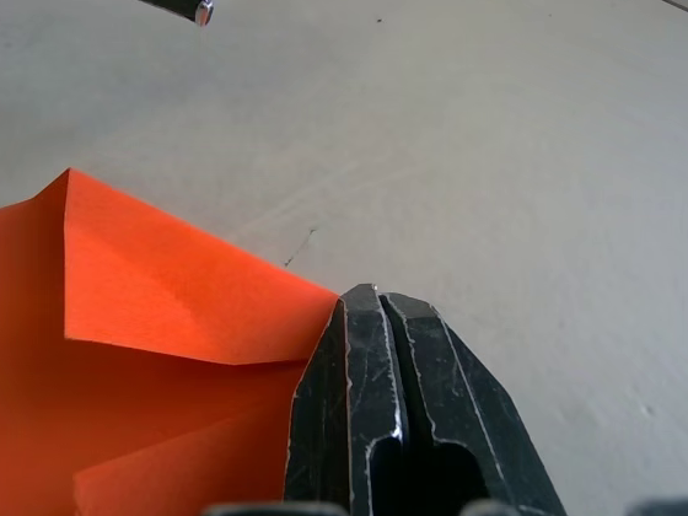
Report the depth value at pixel (246,306). Roughly is fine. 102 millimeters
Quick one: depth of pixel (202,313)? Roughly is fine. 99 millimeters
Along the viewing direction, how far away is pixel (546,209)? Roughly is fine. 124 millimeters
